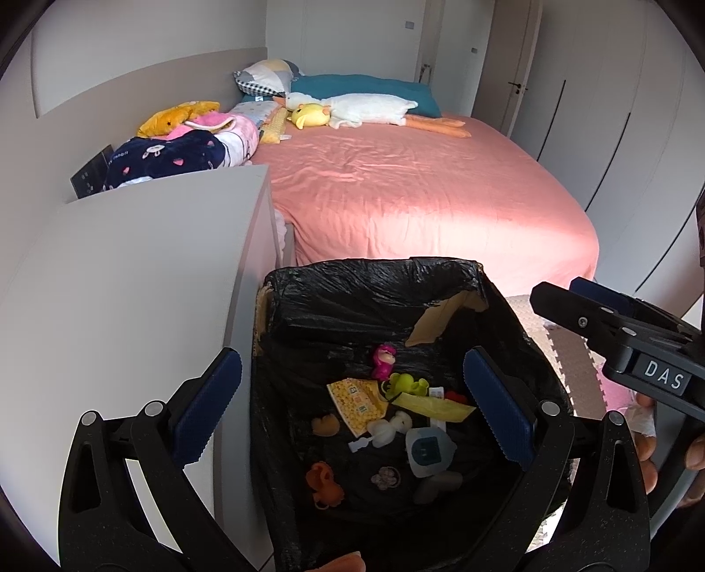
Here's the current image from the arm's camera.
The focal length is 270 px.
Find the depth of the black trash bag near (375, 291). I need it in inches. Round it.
15
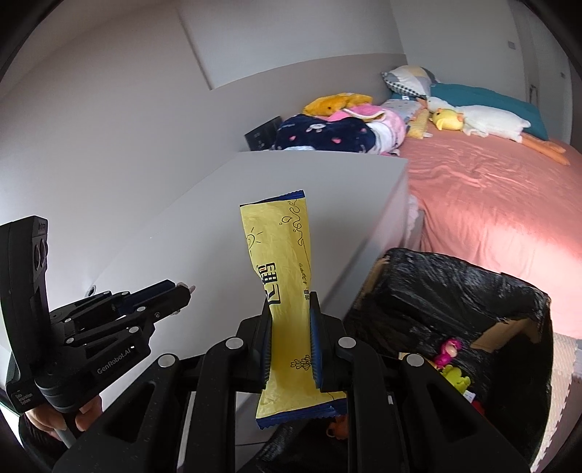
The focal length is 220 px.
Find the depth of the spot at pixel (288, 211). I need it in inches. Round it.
6
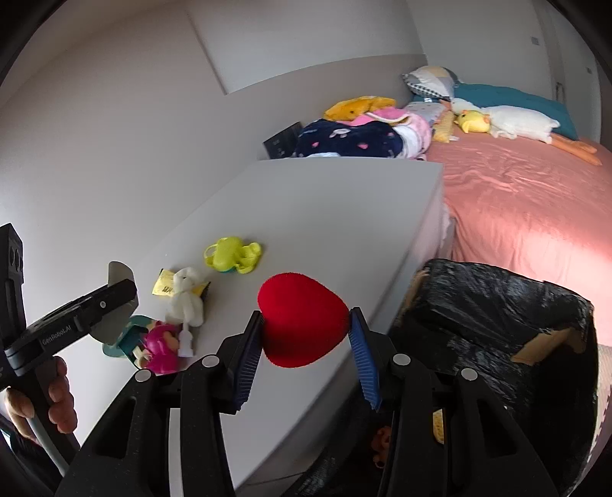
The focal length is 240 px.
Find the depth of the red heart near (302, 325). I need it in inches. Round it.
4
